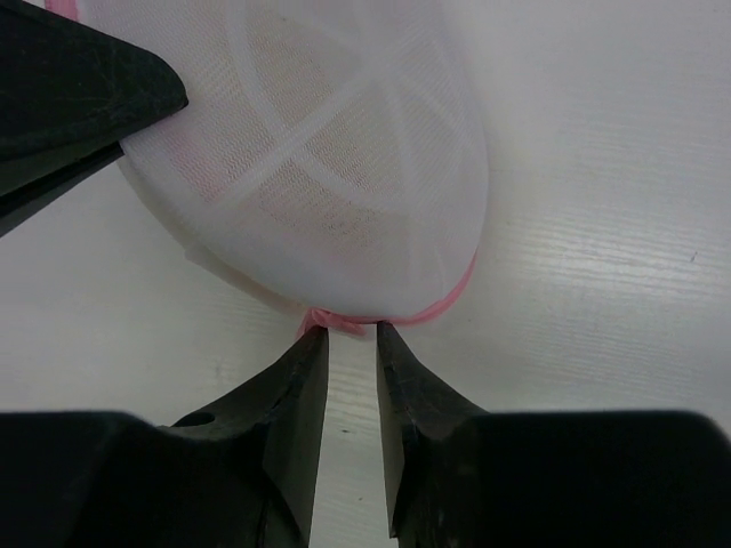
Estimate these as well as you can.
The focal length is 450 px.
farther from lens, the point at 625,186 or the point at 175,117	The point at 625,186.
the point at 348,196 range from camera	14 centimetres.
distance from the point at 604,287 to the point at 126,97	20 centimetres.
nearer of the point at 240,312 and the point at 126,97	The point at 126,97.
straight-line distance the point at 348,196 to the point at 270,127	3 centimetres.
